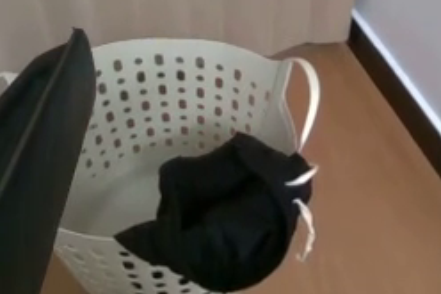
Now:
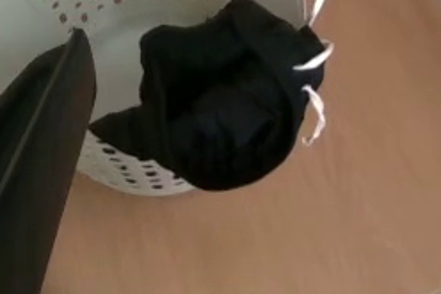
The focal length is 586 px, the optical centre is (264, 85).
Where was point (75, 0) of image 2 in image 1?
[100, 148]
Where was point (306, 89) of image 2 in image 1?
[297, 202]
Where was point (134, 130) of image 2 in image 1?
[153, 239]
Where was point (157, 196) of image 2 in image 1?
out of view
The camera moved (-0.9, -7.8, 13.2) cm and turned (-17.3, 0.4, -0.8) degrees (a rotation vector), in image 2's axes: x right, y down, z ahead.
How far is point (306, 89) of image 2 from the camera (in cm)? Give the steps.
Match in image 1: (297, 202)
Lens distortion: small
With the camera's turn undone = (297, 202) rotated by (17.3, -0.4, 0.8) degrees = (292, 24)
Shift in y = 24 − 89 = -65 px
Pixels from centre = 24 − 85 = -61 px
Depth = (focal length × move down − pixels from centre × move ahead) ÷ shift = (586 × (-7.8) − (-61) × 13.2) ÷ (-65) = (-4570.8 − (-805.2)) ÷ (-65) = -3765.6 ÷ (-65) = 57.9 cm
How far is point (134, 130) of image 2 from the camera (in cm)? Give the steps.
Match in image 1: (153, 239)
Lens distortion: small
With the camera's turn undone = (153, 239) rotated by (17.3, -0.4, 0.8) degrees = (151, 57)
Shift in y = 57 − 130 = -73 px
Pixels from centre = 57 − 85 = -28 px
Depth = (focal length × move down − pixels from centre × move ahead) ÷ shift = (586 × (-7.8) − (-28) × 13.2) ÷ (-73) = (-4570.8 − (-369.6)) ÷ (-73) = -4201.2 ÷ (-73) = 57.6 cm
